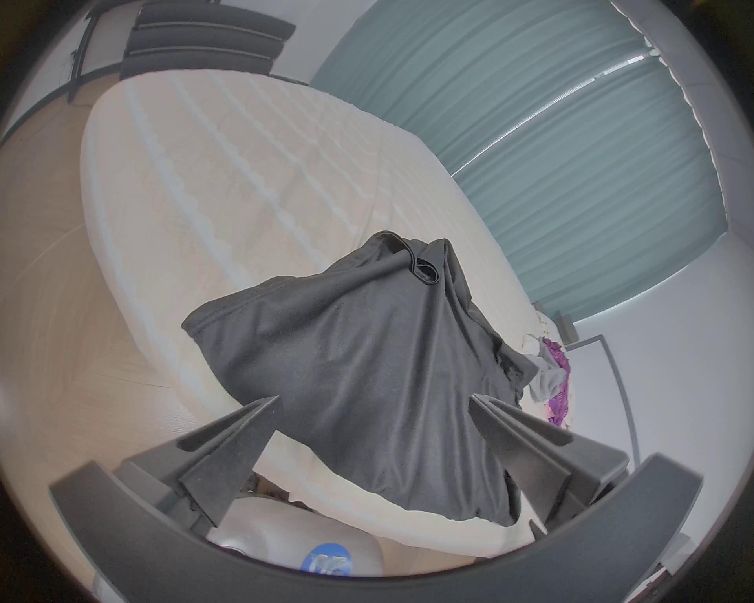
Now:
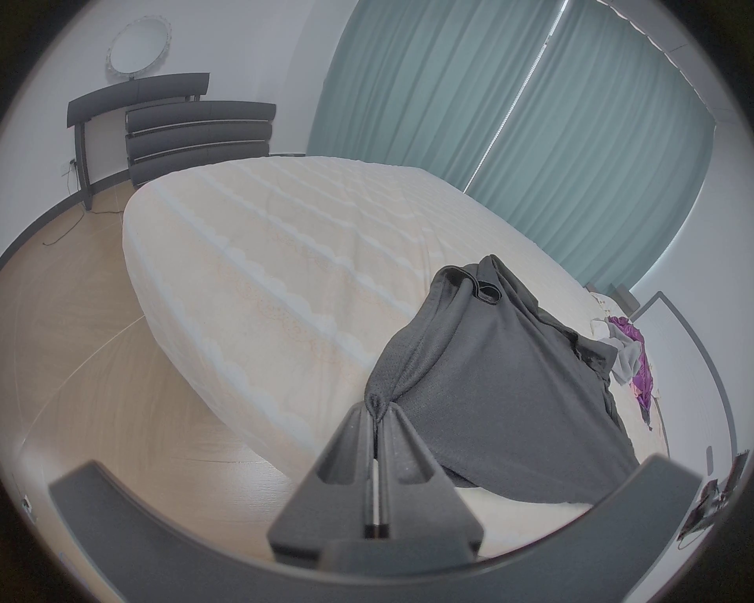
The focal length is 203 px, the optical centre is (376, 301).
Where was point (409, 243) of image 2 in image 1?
[355, 197]
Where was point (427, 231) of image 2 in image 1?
[384, 192]
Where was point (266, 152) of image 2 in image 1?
[266, 71]
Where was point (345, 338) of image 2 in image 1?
[237, 269]
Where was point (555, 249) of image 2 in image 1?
[518, 260]
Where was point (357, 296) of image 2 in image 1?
[269, 232]
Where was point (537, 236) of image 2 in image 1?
[506, 242]
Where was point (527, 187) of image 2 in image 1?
[513, 194]
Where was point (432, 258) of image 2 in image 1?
[375, 219]
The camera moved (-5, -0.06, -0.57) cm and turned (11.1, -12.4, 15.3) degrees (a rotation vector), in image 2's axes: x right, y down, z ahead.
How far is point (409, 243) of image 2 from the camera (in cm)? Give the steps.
In image 1: (355, 197)
Lens distortion: too large to triangulate
Depth ≈ 30.9 cm
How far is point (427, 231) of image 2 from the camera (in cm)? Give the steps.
In image 1: (384, 192)
Lens distortion: too large to triangulate
Depth ≈ 37.2 cm
